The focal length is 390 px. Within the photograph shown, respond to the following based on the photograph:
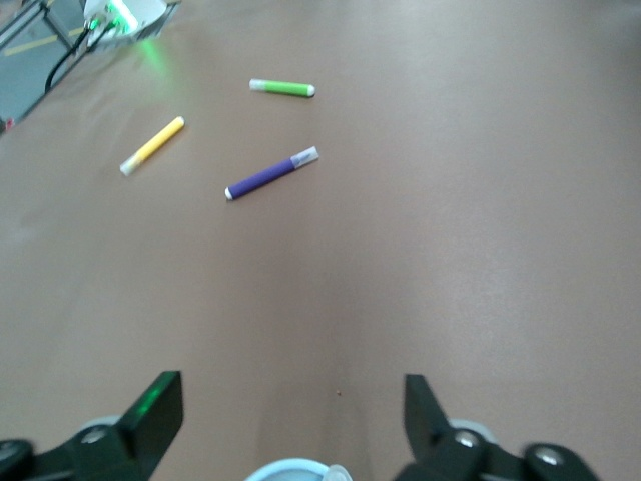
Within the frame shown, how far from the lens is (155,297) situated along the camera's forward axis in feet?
1.46

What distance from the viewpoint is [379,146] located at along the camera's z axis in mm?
493

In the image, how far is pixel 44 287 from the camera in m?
0.51

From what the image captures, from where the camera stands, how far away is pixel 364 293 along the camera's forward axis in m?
0.38

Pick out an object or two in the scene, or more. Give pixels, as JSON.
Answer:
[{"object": "pale cap", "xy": [331, 472]}]

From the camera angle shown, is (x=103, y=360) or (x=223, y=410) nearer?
(x=223, y=410)

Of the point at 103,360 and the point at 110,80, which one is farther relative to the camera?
the point at 110,80

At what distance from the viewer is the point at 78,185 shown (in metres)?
0.64

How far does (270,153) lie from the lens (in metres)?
0.55

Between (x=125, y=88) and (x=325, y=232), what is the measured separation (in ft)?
2.13

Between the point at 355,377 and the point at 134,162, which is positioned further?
the point at 134,162

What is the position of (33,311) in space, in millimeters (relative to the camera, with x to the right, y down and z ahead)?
(-368, 88, 488)

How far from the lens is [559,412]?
276 mm

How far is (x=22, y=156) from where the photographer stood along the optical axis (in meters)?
0.76

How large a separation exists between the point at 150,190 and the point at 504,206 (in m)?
0.48

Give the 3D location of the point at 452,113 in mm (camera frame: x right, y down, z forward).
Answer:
(165, -164, 493)

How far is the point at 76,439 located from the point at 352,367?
25.6cm

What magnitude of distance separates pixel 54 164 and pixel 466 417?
2.546 feet
